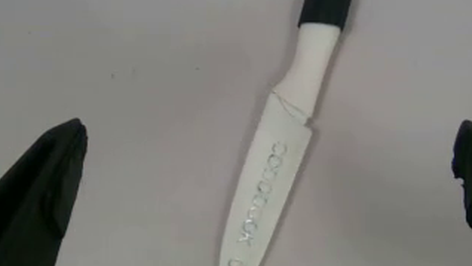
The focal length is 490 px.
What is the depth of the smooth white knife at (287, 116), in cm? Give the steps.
True span ≈ 2.1 cm
Edges: (265, 108), (305, 123)
Span in the image = √((305 − 265)² + (123 − 108)²) = 43 px
Distance = focal length × true span / span in the image = 490 × 2.1 / 43 = 23.9 cm
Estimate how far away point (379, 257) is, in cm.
24.2
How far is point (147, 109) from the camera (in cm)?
25.8
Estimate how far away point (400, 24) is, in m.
0.236
